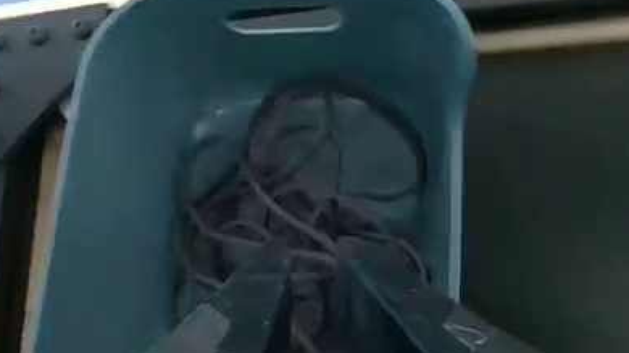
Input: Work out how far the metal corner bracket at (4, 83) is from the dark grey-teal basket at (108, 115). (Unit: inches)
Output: 3.4 inches.
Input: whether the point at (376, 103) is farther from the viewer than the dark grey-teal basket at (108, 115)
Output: Yes.
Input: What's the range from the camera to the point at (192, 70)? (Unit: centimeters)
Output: 16.5 centimeters.
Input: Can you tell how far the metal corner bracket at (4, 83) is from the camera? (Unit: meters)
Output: 0.195 meters.
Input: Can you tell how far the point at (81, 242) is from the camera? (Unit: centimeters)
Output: 13.4 centimeters.
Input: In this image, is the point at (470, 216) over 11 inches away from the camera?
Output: No.
